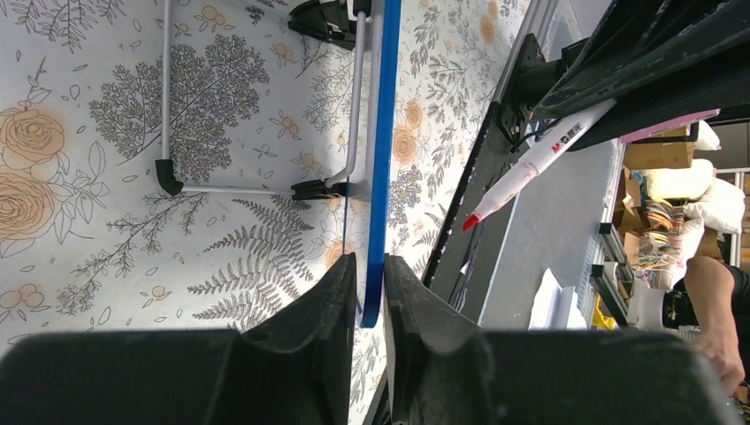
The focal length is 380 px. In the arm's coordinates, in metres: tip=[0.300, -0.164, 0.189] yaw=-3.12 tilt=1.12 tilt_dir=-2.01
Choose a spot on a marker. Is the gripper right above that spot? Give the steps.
Marker: pixel (547, 150)
Spot straight below the gripper: (210, 252)
Gap right in the image ≈ 0.068 m
Gap up in the image ≈ 0.051 m
Image right, in the arm's axes = (cos(yaw), sin(yaw)) = (cos(-3.12), sin(-3.12)) = (-1.000, -0.022)
Image up, in the arm's axes = (-sin(yaw), cos(yaw)) = (0.022, -1.000)
Move = gap right · image right + gap up · image up = 0.068 · (-1.000, -0.022) + 0.051 · (0.022, -1.000) = (-0.067, -0.052) m
Target = tip + move = (0.300, -0.164) + (-0.067, -0.052) = (0.233, -0.216) m
Distance to move = √((-0.067)² + (-0.052)²) = 0.085 m
Lined up (within 0.02 m)? 0.085 ≥ 0.02, so no
